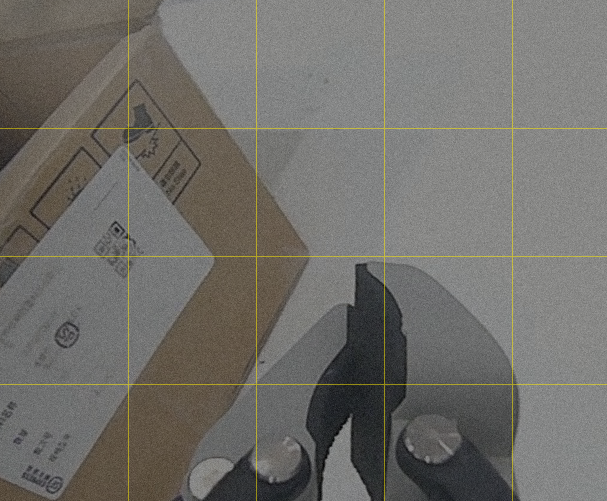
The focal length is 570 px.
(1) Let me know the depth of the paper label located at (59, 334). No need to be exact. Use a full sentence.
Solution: The paper label located at (59, 334) has a depth from the camera of 0.23 metres.
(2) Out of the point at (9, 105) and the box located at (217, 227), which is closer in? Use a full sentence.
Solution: Between the point at (9, 105) and the box located at (217, 227), the one that comes first in depth is the box located at (217, 227).
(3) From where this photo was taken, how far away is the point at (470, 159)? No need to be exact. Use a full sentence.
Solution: Seen from the camera, the point at (470, 159) lies at a depth of 0.35 metres.
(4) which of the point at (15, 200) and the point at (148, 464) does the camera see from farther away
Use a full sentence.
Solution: Seen from the camera, of the point at (15, 200) and the point at (148, 464) the further one is the point at (148, 464).
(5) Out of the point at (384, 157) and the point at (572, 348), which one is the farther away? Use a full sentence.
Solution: Of the two, the point at (384, 157) and the point at (572, 348), the farther is the point at (384, 157).
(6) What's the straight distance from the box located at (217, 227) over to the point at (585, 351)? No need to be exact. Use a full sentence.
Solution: A straight line from the box located at (217, 227) to the point at (585, 351) would be 0.19 metres long.
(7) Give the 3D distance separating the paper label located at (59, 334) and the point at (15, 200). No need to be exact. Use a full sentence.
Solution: The direct distance between the paper label located at (59, 334) and the point at (15, 200) works out to 0.05 metres.
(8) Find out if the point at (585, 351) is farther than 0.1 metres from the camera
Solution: yes
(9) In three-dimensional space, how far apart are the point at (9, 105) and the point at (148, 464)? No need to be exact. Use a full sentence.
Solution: The 3D distance between the point at (9, 105) and the point at (148, 464) comes to 0.24 metres.
